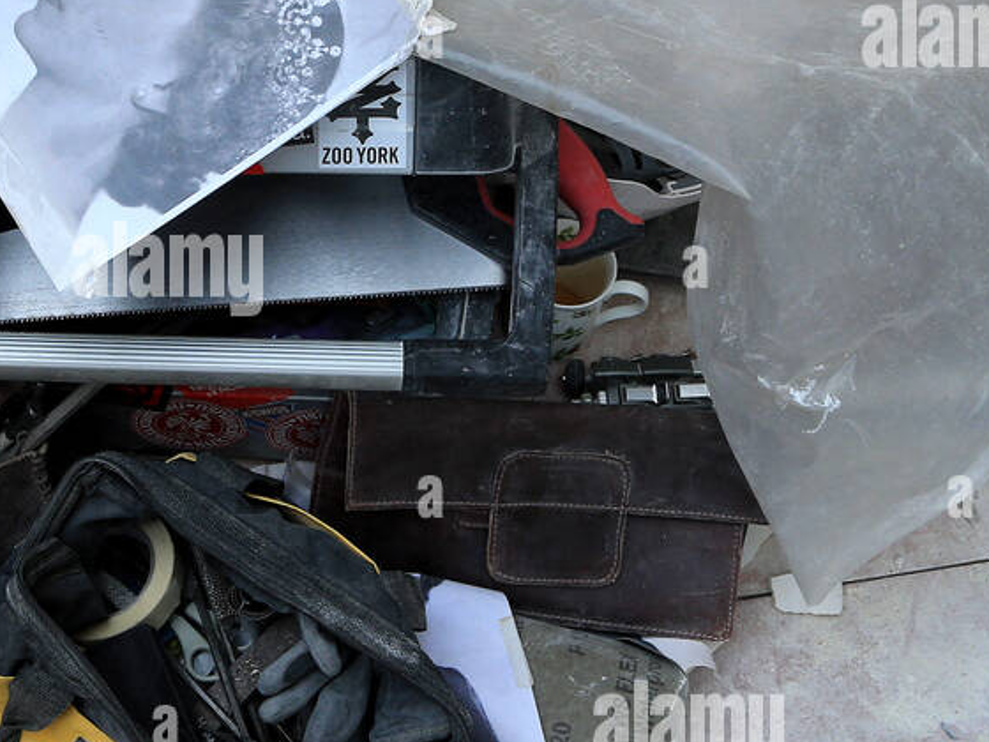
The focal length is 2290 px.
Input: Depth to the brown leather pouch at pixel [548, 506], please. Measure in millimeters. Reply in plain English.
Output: The distance from the camera to the brown leather pouch at pixel [548, 506] is 1580 millimeters.
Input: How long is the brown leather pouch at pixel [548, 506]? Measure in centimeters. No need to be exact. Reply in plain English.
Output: Based on the photo, the length of the brown leather pouch at pixel [548, 506] is estimated at 29 centimeters.
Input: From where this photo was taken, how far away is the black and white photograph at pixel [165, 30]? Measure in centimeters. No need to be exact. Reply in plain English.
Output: The distance between the lens and the black and white photograph at pixel [165, 30] is 137 centimeters.
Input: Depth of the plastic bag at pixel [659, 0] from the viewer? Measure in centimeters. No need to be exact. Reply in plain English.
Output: Looking through the camera, the plastic bag at pixel [659, 0] is about 140 centimeters away.
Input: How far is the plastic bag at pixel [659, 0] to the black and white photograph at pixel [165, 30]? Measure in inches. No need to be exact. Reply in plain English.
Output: The plastic bag at pixel [659, 0] and the black and white photograph at pixel [165, 30] are 12 inches apart.
